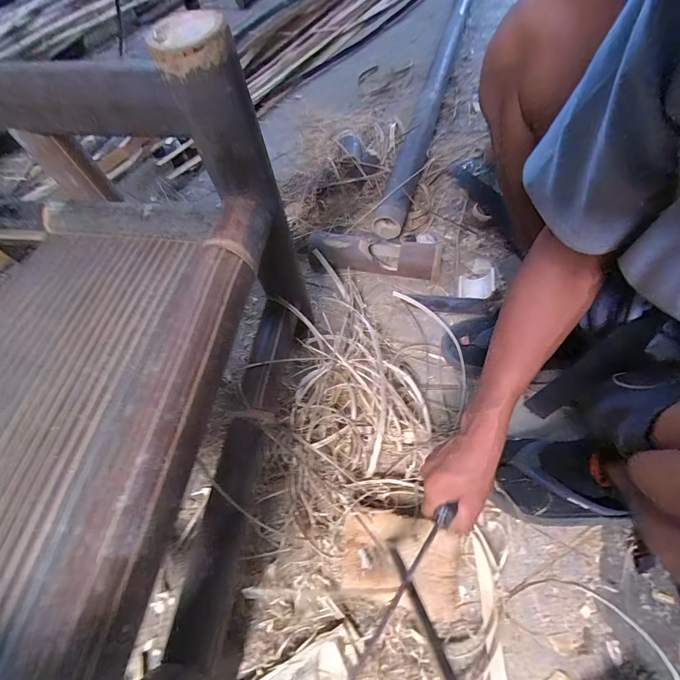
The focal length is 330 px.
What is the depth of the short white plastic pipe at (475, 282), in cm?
72.0
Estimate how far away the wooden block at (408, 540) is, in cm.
48.9
